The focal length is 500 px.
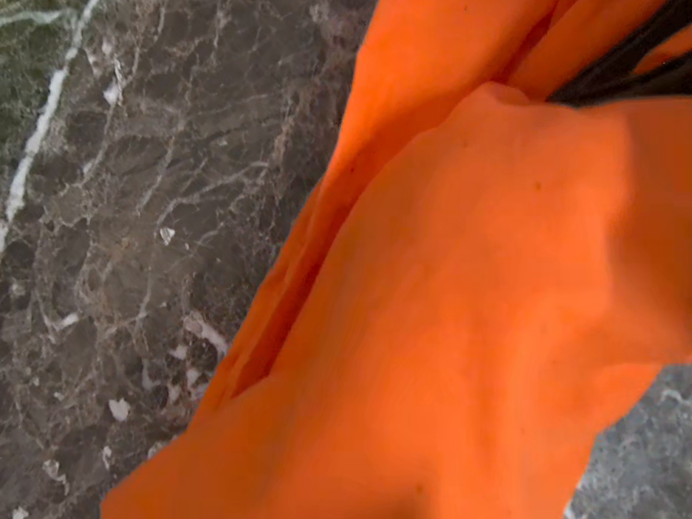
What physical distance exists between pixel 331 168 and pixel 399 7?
0.200 ft

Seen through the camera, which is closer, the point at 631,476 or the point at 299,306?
the point at 299,306

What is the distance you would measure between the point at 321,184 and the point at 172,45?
0.09 m

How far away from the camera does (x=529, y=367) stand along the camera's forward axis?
0.464ft

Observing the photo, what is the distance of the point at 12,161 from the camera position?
19.2 cm

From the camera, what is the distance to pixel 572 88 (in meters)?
0.20

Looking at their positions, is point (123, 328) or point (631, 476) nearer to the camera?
point (123, 328)

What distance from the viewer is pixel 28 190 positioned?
0.19 m

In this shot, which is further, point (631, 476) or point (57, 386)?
point (631, 476)

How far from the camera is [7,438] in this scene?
182 mm

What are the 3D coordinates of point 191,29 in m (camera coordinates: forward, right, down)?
(0.210, -0.068, -0.094)

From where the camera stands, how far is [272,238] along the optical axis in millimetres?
208

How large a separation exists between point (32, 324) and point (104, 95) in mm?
98

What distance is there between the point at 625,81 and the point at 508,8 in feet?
0.16

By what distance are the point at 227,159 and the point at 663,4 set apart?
0.15 metres

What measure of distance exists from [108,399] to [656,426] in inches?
8.71

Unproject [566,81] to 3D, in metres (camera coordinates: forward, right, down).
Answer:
(0.202, 0.075, -0.059)

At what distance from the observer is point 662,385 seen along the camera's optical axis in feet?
0.75

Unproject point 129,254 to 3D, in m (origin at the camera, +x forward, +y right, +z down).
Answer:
(0.197, -0.092, -0.002)

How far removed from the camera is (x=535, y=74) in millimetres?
205

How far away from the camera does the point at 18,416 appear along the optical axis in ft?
0.60
